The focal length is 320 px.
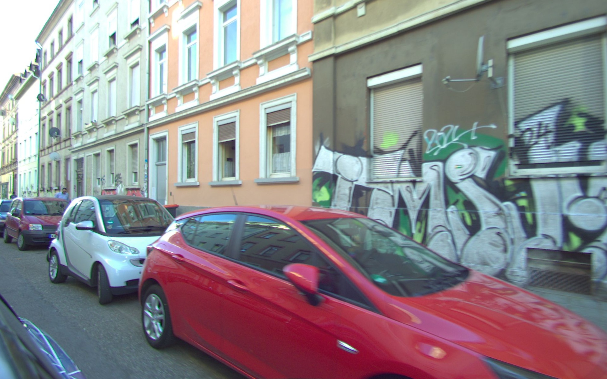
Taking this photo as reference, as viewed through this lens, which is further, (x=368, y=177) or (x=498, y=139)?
(x=368, y=177)

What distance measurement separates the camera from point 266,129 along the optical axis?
836 cm

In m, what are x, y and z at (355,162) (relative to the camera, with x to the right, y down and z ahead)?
(1.18, -0.53, 6.53)

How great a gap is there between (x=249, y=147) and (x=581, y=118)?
6.86 meters

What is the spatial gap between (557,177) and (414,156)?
6.97 ft

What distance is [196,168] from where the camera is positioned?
1046 centimetres

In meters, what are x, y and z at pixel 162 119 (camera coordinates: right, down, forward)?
(-5.13, -2.53, 11.85)

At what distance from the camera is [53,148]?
23.6 metres

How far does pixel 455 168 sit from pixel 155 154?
11.4 m

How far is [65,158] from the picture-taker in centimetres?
2128

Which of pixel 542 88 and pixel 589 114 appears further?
pixel 542 88

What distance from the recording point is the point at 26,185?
30.8 metres

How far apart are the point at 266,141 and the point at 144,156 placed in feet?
23.2

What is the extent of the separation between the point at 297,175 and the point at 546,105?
476cm

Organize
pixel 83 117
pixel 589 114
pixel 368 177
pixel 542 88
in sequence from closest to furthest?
pixel 589 114 < pixel 542 88 < pixel 368 177 < pixel 83 117

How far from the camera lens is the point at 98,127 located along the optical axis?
16959mm

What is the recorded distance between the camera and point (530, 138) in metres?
4.74

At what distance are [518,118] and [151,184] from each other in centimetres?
1226

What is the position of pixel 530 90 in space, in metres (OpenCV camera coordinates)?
(3.49, -1.43, 4.76)

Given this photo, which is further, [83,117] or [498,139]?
[83,117]

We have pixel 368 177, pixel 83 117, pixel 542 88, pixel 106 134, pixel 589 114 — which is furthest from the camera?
pixel 83 117

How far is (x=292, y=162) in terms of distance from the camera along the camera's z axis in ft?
25.1

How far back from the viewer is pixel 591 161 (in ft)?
15.1
